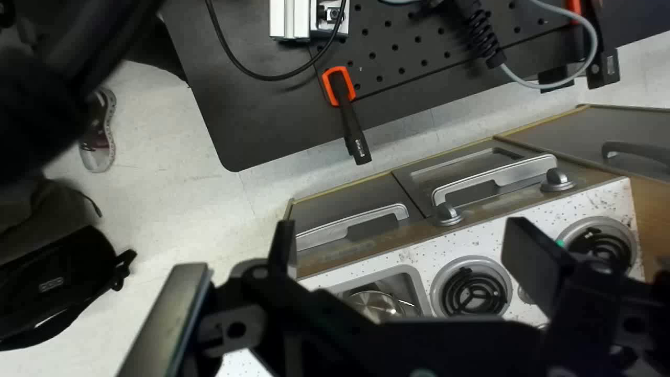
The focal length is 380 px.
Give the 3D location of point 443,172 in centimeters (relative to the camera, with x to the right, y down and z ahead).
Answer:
(27.2, -4.3, 96.1)

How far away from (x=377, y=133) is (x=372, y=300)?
0.618m

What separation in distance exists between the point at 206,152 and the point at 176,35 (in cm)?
78.3

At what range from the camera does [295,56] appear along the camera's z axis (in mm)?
435

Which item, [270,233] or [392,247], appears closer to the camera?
[392,247]

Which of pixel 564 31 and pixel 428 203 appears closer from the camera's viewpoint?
pixel 564 31

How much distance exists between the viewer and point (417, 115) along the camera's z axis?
3.828ft

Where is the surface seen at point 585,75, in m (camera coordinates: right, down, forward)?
(0.279, -0.127, 0.427)

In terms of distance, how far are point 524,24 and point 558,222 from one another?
0.350 metres

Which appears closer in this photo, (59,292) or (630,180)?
(630,180)

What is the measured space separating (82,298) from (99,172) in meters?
0.384

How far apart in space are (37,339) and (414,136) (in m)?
1.269

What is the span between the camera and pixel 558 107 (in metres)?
1.156

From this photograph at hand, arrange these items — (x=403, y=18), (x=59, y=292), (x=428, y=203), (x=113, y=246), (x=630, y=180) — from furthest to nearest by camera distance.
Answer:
(x=113, y=246)
(x=59, y=292)
(x=428, y=203)
(x=630, y=180)
(x=403, y=18)

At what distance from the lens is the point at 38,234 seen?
43.68 inches

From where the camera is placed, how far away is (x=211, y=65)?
1.432 ft

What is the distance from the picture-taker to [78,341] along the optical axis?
135.8 cm

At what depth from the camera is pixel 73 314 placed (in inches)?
45.15

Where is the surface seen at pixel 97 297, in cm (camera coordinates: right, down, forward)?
(-75.4, 34.4, 121.9)

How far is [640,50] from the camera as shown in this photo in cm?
110.2

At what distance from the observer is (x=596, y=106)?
1.087m

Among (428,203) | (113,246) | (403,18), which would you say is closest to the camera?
(403,18)

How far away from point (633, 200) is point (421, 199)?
0.362 meters
